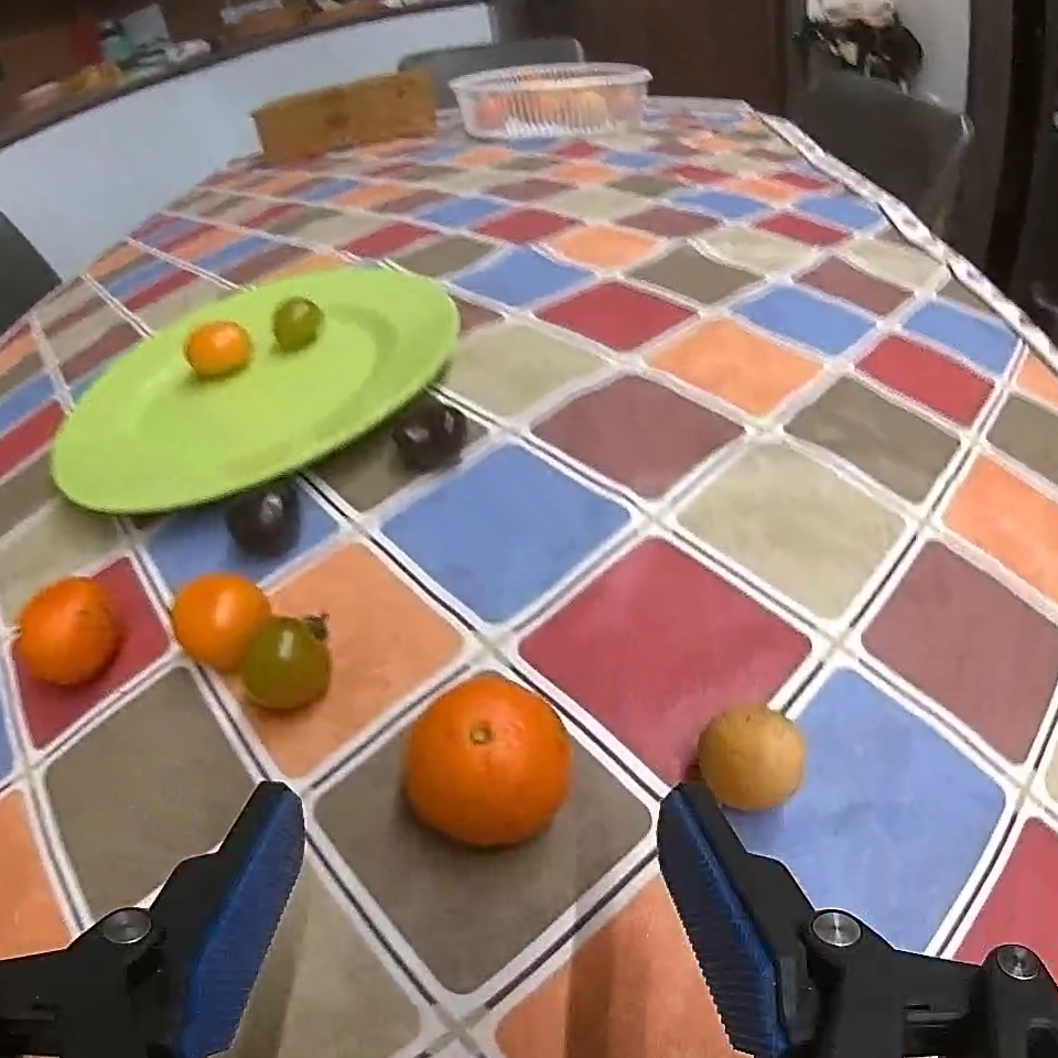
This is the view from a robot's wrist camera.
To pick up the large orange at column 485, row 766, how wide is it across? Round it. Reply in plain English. Somewhere near 4 cm.
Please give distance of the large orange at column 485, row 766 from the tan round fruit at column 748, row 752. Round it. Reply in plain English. Roughly 6 cm.
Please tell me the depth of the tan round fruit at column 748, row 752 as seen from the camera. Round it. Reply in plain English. The depth is 15 cm.
